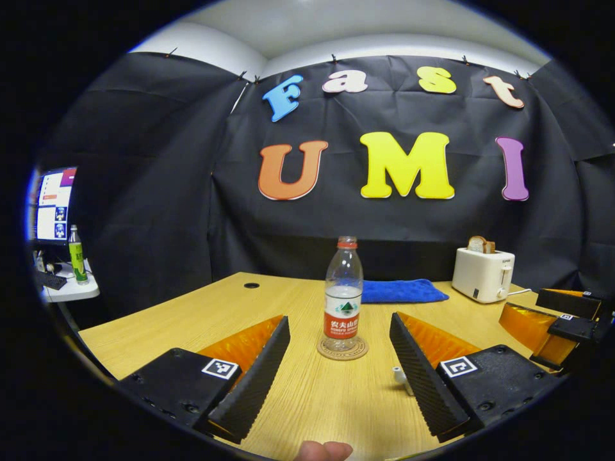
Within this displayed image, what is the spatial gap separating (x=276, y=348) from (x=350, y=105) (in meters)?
0.969

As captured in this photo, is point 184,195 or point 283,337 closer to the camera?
point 283,337

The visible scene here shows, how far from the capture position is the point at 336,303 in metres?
0.285

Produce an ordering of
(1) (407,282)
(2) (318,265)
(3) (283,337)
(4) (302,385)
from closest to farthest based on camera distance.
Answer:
(3) (283,337) → (4) (302,385) → (1) (407,282) → (2) (318,265)

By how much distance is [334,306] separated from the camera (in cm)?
28.7

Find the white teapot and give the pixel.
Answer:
[400, 375]

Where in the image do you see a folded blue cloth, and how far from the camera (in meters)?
[401, 291], 0.503 meters

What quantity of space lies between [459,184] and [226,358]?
812 mm

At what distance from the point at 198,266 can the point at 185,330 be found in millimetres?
564

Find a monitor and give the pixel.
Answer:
(49, 204)

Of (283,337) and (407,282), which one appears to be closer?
(283,337)

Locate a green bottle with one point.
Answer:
(76, 252)

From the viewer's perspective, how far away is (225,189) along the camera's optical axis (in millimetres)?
855

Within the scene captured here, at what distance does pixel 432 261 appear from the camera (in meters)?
0.604

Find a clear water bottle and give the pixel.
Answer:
(344, 291)

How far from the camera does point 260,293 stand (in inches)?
22.42

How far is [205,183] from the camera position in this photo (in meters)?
0.846

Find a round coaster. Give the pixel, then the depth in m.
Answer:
(343, 349), 0.272 m

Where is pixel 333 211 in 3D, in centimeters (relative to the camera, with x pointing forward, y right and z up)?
(72.2, 9.1, 7.7)

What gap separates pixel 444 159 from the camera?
23.36 inches

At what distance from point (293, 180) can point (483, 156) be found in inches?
30.82

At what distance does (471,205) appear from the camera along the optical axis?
0.552m

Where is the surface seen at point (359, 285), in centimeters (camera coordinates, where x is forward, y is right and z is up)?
(28.7, 7.6, -9.3)
